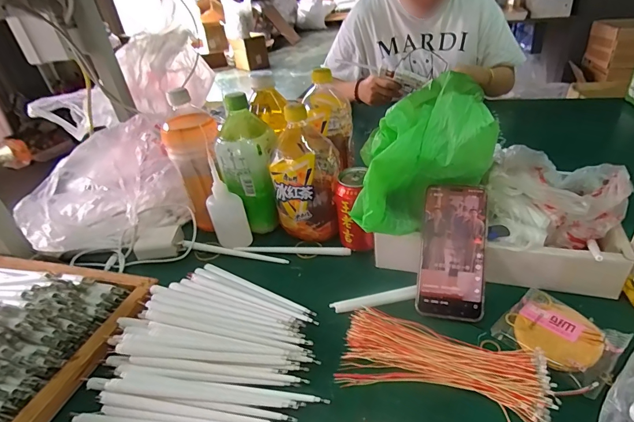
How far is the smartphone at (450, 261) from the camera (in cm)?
45.3
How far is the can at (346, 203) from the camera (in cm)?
54.8
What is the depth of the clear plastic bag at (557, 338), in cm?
40.4
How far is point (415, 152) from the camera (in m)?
0.397
